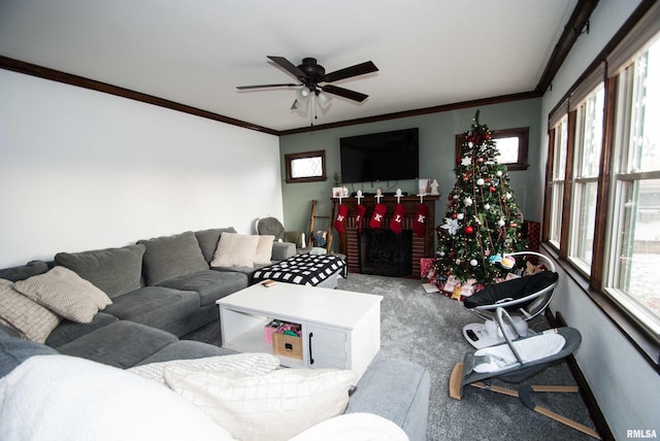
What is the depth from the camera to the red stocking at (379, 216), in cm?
448.8
